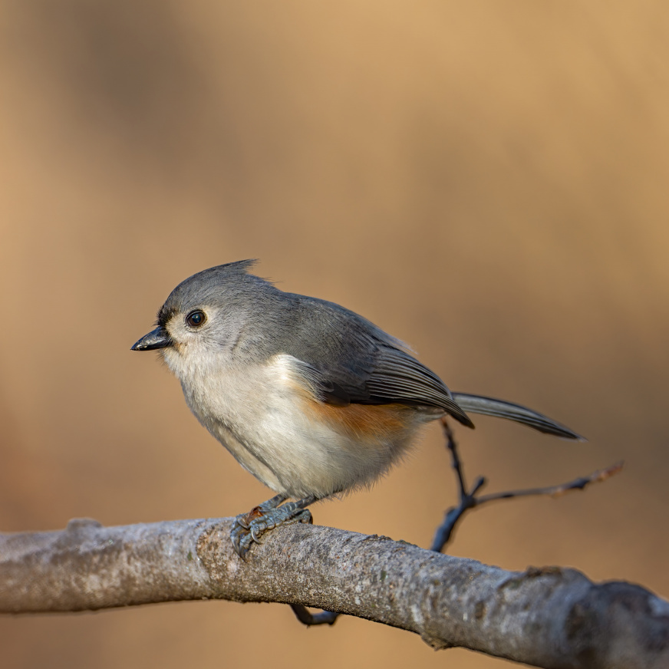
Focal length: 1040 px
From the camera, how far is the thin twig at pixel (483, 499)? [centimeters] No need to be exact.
27 cm
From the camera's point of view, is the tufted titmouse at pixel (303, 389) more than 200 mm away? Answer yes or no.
yes
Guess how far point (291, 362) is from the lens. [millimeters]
286 mm
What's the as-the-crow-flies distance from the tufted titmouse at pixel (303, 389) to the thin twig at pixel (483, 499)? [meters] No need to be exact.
0.06 m
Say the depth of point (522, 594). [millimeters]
187 mm
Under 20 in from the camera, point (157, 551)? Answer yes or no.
yes
